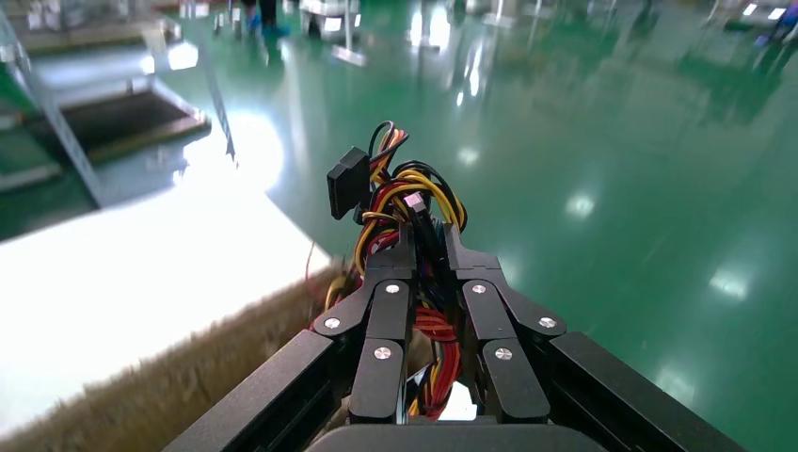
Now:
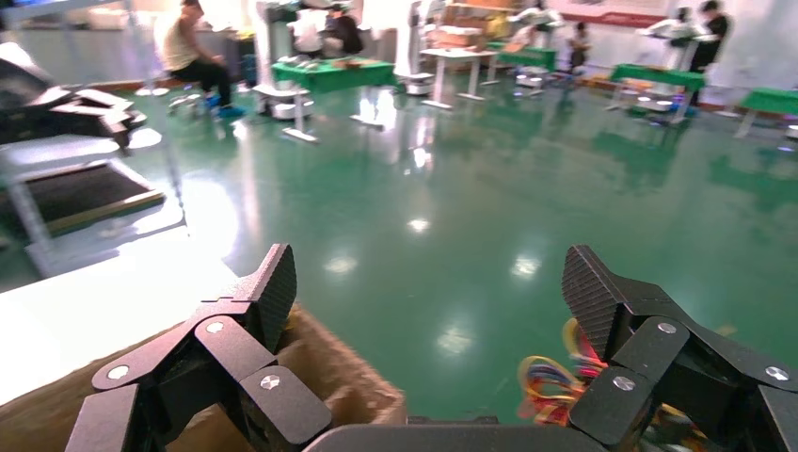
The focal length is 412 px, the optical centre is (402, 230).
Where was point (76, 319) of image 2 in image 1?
[115, 266]
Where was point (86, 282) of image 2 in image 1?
[124, 221]
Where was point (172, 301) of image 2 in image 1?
[219, 248]
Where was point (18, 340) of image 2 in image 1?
[55, 288]
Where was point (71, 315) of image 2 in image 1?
[109, 261]
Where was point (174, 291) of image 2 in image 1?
[221, 236]
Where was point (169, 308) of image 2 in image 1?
[216, 256]
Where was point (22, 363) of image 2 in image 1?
[60, 315]
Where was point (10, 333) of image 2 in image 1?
[48, 280]
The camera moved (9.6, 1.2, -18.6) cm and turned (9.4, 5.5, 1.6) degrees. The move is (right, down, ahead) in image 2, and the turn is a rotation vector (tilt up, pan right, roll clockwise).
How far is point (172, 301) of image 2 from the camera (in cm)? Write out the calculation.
Same point in image 1: (219, 248)
Lens distortion: small
Without the rotation = (219, 248) rotated by (-9.4, -5.5, -1.6) degrees = (166, 326)
Shift in y = 326 - 301 = 25 px
Pixels from centre = 326 - 230 = 96 px
Depth = (focal length * move down - pixels from centre * move ahead) / shift = (412 * 1.2 - 96 * (-18.6)) / 25 = (494.4 - (-1785.6)) / 25 = 2280 / 25 = 91.2 cm
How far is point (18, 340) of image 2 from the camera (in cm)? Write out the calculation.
Same point in image 1: (55, 288)
Lens distortion: small
Without the rotation = (55, 288) rotated by (-9.4, -5.5, -1.6) degrees = (-33, 380)
Shift in x = -33 - 18 = -51 px
Pixels from centre = -33 - 402 = -435 px
Depth = (focal length * move right - pixels from centre * move ahead) / shift = (412 * 9.6 - (-435) * (-18.6)) / (-51) = (3955.2 - 8091) / (-51) = -4135.8 / (-51) = 81.1 cm
